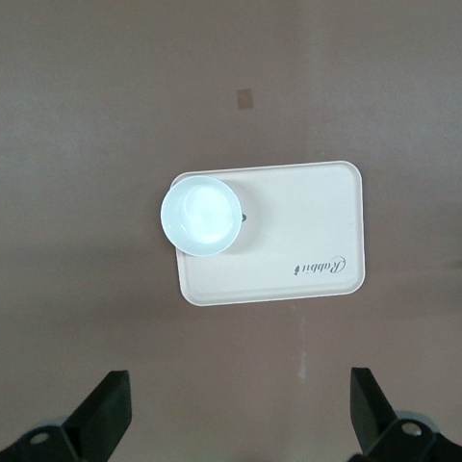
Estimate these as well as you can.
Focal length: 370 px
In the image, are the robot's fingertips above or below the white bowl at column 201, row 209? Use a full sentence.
The robot's fingertips appear below the white bowl at column 201, row 209 in the image.
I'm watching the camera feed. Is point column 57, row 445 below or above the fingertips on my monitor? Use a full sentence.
In the camera image, point column 57, row 445 is below the fingertips.
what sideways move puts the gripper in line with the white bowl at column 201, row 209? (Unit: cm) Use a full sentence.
Centering the tool tip on the white bowl at column 201, row 209 calls for a sideways translation of 9.1 cm left.
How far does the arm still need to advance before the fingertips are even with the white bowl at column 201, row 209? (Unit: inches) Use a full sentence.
The approach-axis offset between the TCP and the white bowl at column 201, row 209 is 16.8 in.
